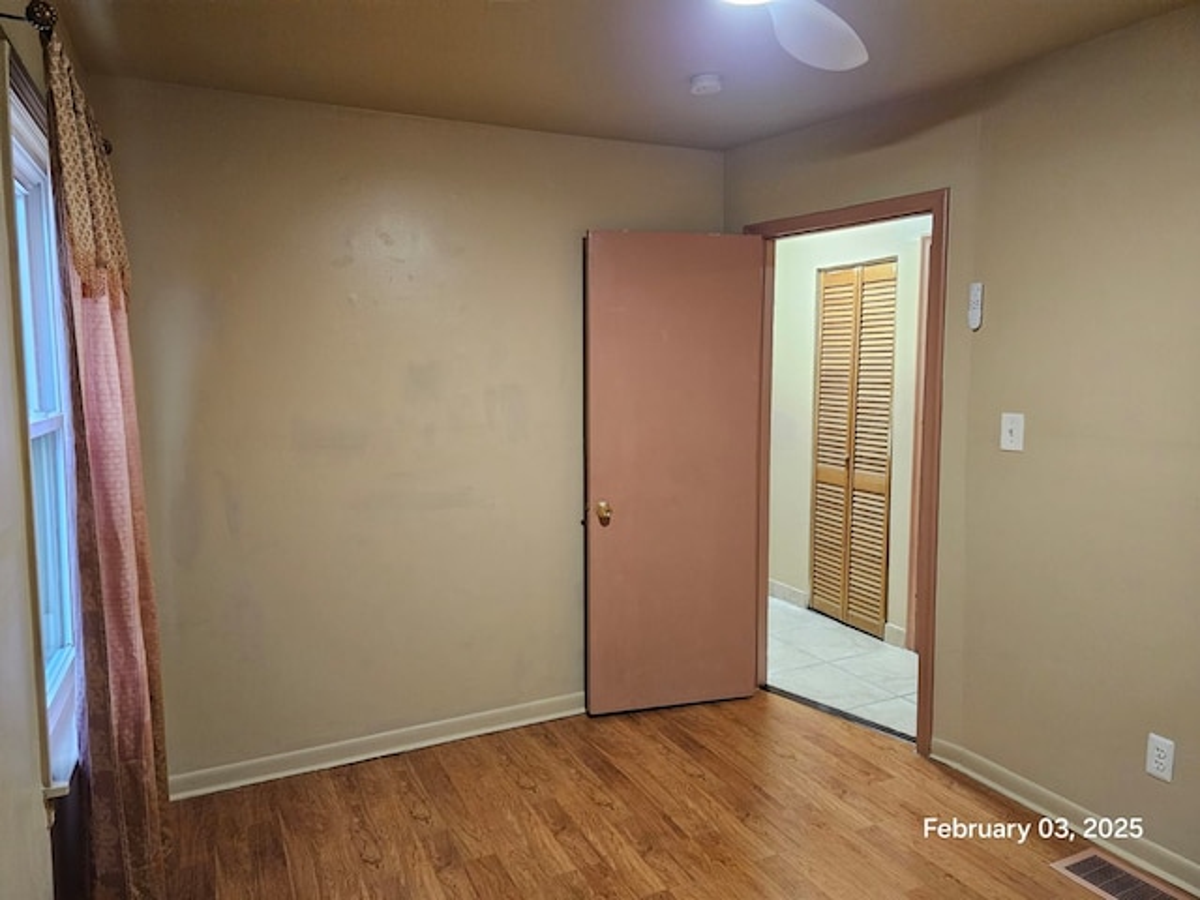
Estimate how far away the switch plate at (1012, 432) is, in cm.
261.3
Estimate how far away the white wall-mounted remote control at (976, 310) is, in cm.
269.3
